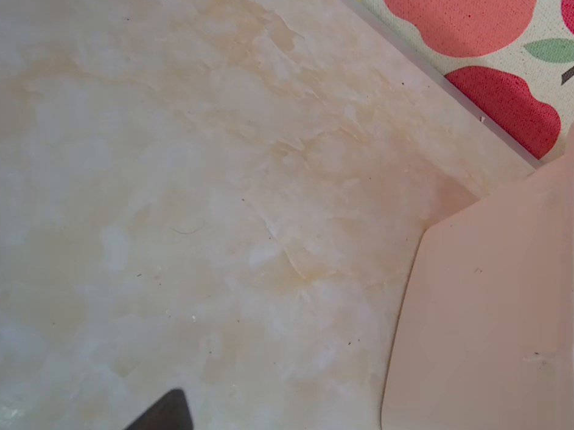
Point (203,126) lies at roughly 317 mm from the camera.
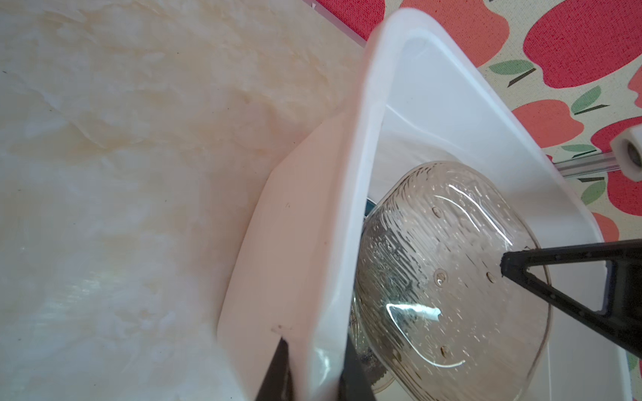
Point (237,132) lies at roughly 254 mm from the camera.
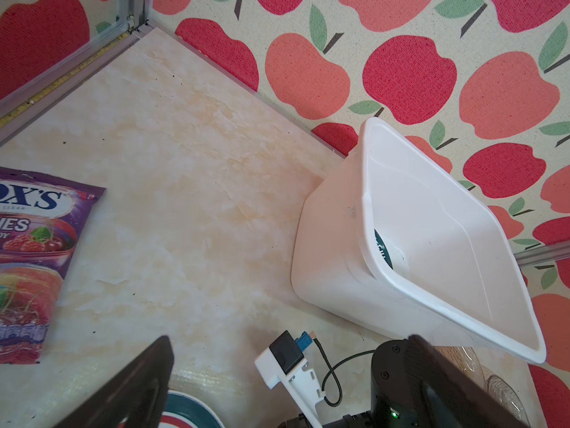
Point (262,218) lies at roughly 388 mm from the camera.
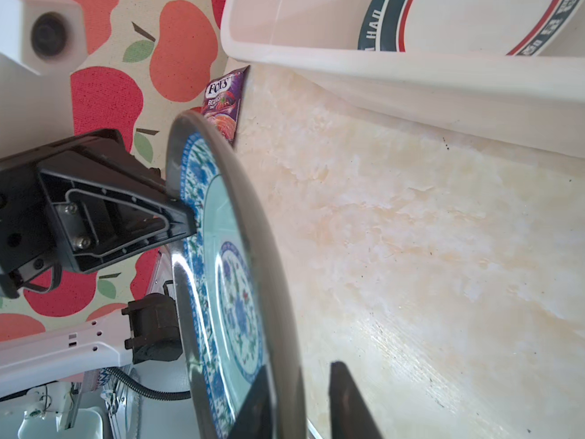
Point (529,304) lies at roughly 237 mm from the camera.
